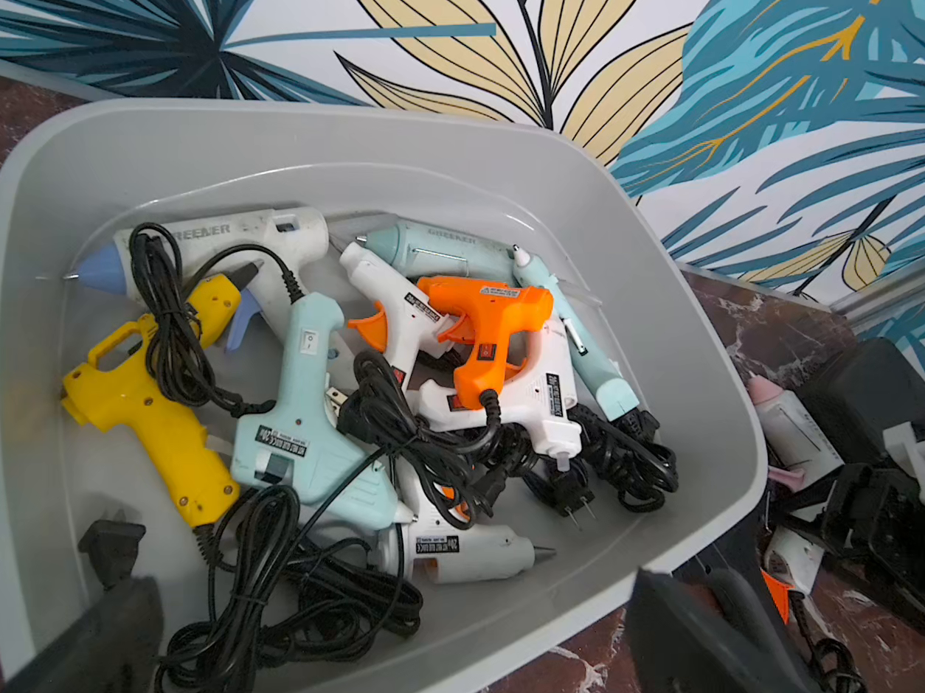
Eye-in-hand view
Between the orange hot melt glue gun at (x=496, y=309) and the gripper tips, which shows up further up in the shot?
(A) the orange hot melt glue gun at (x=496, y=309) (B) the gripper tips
A
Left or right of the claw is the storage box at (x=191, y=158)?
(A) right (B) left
B
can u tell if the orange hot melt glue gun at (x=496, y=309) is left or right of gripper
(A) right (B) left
A
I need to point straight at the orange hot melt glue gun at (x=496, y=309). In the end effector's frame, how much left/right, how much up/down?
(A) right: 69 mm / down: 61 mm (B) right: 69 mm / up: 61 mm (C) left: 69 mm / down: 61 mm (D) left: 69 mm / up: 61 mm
A
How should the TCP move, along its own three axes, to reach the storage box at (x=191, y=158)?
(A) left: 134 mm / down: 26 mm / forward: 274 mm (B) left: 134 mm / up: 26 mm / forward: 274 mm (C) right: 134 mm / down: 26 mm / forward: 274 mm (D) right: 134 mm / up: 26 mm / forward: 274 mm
B
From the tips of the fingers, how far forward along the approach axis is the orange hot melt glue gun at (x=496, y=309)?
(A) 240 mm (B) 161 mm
A
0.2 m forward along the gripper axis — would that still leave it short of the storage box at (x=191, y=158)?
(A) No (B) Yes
B
